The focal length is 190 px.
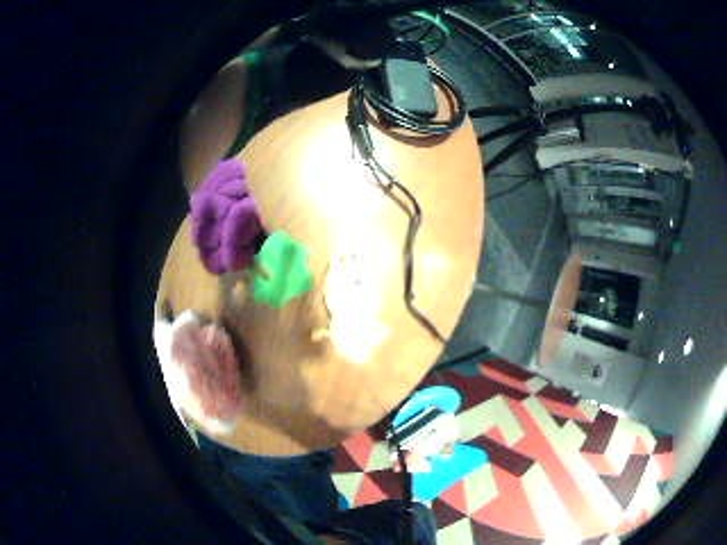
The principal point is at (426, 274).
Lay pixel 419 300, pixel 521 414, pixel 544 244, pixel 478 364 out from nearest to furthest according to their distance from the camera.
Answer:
1. pixel 419 300
2. pixel 521 414
3. pixel 478 364
4. pixel 544 244

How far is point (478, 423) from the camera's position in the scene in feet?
3.440

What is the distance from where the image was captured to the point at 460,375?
1.593 meters

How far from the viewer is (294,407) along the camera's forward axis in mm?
170

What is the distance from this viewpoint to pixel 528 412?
108.2cm

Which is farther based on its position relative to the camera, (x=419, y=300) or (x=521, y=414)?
(x=521, y=414)

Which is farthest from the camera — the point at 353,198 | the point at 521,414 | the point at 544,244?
the point at 544,244

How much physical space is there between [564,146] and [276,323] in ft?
9.525

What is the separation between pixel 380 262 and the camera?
20.7 cm

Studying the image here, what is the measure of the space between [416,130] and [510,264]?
204.2 cm

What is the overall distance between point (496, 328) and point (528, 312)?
804 millimetres

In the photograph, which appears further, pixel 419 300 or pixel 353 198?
pixel 419 300

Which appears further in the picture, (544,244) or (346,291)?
(544,244)

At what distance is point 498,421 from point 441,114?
1.668m

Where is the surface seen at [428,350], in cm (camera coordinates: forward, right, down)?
(27.1, 0.3, 11.7)

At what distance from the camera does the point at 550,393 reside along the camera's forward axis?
1217 millimetres

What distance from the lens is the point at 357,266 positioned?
0.631 ft

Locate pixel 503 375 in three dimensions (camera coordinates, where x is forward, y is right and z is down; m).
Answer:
(1.561, 0.760, 0.998)

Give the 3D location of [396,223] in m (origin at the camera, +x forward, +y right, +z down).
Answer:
(0.209, -0.034, -0.059)

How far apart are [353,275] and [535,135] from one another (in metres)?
0.453

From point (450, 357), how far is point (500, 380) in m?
0.566

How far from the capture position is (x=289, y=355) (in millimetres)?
167

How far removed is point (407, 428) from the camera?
0.637 metres
